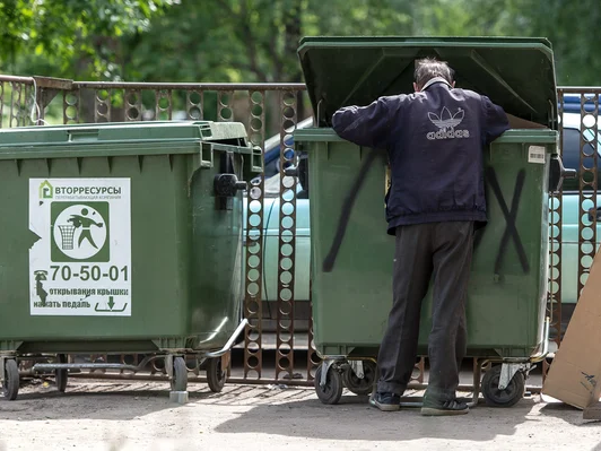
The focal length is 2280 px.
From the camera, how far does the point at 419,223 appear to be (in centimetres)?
1090

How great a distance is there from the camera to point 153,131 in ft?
39.1

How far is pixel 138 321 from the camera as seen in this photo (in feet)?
39.4

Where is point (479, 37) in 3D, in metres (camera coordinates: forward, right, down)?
(11.64, 0.91, -0.96)

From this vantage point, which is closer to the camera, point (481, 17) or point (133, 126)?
point (133, 126)

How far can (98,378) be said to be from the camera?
13956 millimetres

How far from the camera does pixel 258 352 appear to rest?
13.6 meters

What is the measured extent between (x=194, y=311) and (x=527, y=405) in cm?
182

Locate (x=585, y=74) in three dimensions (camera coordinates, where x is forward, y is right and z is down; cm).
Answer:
(3467, 433, -230)

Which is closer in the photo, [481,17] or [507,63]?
[507,63]

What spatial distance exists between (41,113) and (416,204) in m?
3.82

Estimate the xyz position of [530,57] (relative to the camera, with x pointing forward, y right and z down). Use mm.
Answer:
(11505, 1158, -848)

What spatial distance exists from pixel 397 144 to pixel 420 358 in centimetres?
182

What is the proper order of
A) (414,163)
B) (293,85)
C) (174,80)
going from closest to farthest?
(414,163) < (293,85) < (174,80)

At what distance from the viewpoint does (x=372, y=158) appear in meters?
11.5

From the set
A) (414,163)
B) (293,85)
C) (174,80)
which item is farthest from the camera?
(174,80)

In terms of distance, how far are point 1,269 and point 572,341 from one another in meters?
3.09

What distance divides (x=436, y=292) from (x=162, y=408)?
1668mm

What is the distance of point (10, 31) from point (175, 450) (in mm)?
13684

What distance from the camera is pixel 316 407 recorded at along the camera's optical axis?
11.9 meters

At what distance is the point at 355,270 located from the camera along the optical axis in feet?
38.0

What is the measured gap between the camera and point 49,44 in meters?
23.2

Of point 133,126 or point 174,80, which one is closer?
point 133,126
